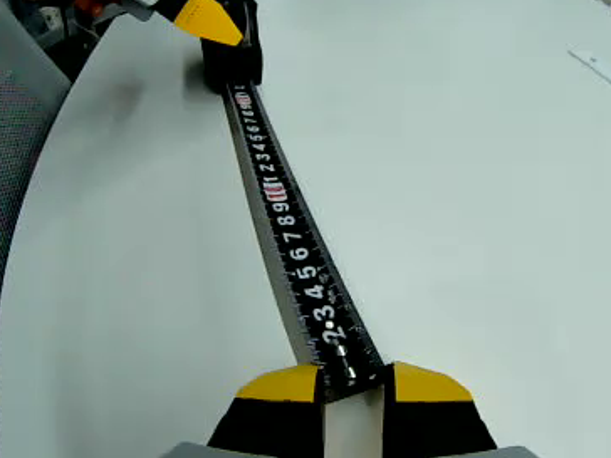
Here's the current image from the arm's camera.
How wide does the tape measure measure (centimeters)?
About 2.6 cm.
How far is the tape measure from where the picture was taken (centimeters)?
About 12.7 cm.
